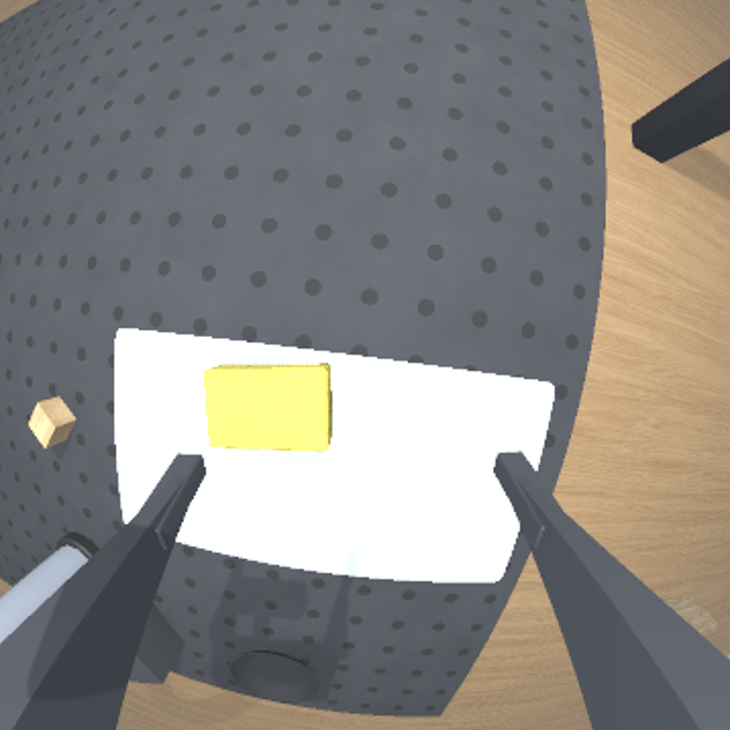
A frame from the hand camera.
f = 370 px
Query: How much does the wrist need to advance for the fingertips to be even with the sponge at (270, 406), in mm?
Result: 163 mm
Query: What's the fingertip-to-target distance if the target is the block at (51, 421), in mm?
Result: 370 mm
Query: Check whether the surface at (313, 33) sits less than 970 mm away from the jaw tips. (yes/no)
Result: Yes
Query: Estimate the gripper-frame move that brings the fingertips to the surface at (590, 182). Measure in mm.
Result: Right: 244 mm / up: 144 mm / forward: 242 mm
Query: Moving forward 80 mm along where it's aimed, does the hand stay short of the surface at (461, 571)? (yes/no)
Result: Yes
Query: Please state the horizontal and vertical adjustment that aligns the gripper's axis with the surface at (461, 571). Measure in mm.
Result: Right: 116 mm / down: 253 mm
Query: Relative to where the hand is now, is the sponge at (270, 406) left or right?
Result: Left
